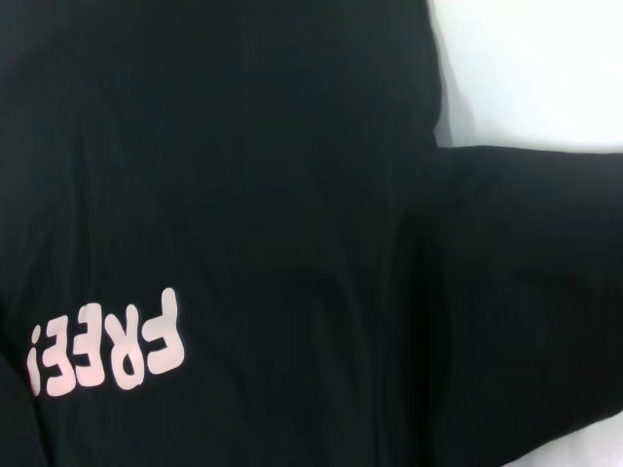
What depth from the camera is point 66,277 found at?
42.3 centimetres

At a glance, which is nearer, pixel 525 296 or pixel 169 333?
pixel 525 296

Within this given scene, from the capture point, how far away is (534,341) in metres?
0.218

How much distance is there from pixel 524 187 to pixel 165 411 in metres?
0.235

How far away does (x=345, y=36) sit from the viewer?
29.1 centimetres

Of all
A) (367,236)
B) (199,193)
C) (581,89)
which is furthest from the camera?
(199,193)

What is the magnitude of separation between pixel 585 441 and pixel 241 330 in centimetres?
17.0

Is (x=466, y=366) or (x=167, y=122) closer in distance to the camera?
(x=466, y=366)

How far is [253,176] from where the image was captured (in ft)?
1.047

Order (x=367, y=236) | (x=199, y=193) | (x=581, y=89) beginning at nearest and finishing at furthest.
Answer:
(x=581, y=89)
(x=367, y=236)
(x=199, y=193)

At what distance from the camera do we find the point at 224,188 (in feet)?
1.091

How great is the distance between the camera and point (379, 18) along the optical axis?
280mm

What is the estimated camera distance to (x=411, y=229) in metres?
0.254

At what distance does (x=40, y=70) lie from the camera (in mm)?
483

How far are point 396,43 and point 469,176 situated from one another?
2.98 inches

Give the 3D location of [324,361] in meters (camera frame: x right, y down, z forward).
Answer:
(0.003, 0.059, 0.275)

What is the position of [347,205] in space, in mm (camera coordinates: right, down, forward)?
(14, -14, 277)

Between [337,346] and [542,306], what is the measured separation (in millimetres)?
94

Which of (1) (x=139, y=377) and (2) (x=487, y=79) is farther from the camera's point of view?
(1) (x=139, y=377)

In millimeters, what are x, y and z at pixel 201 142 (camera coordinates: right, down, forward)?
(-69, -55, 350)

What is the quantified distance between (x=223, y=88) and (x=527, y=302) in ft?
0.692

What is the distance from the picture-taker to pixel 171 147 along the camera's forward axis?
1.202ft
